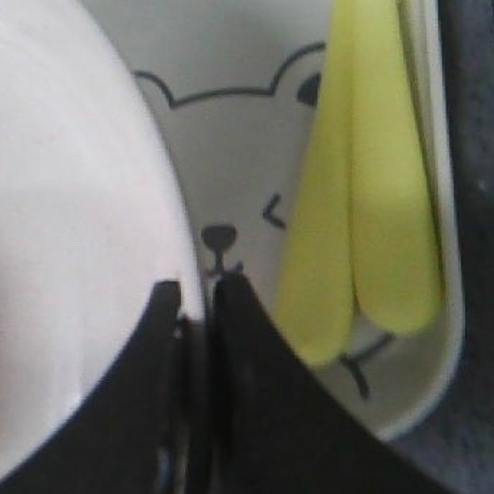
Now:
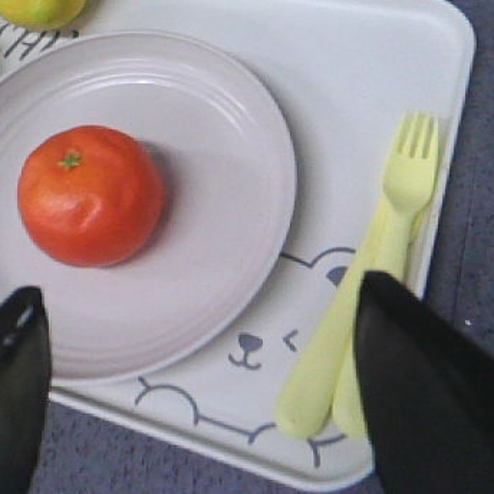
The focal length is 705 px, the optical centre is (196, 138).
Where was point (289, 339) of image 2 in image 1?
[271, 212]
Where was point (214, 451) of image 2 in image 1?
hidden
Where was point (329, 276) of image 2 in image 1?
[301, 97]
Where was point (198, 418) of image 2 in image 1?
hidden
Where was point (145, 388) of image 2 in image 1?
hidden
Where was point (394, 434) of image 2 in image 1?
on the gripper
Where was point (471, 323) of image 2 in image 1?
out of view
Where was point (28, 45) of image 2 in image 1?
out of view
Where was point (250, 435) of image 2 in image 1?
hidden
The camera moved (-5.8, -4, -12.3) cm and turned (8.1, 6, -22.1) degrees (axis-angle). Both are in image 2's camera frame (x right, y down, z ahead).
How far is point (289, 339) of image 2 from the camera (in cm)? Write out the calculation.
Same point in image 1: (271, 212)
Lens distortion: small
Without the rotation = (271, 212) rotated by (-8.1, -6, 22.1) degrees = (146, 322)
Shift in x = 146 - 289 = -143 px
Pixels from centre = 146 - 196 = -50 px
Depth = (focal length × move right - pixels from centre × move ahead) / shift = (705 × (-5.8) - (-50) × (-12.3)) / (-143) = (-4089 - 615) / (-143) = -4704 / (-143) = 32.9 cm
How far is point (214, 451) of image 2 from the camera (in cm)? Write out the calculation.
Same point in image 1: hidden, so can't triangulate
Depth ≈ 30.4 cm
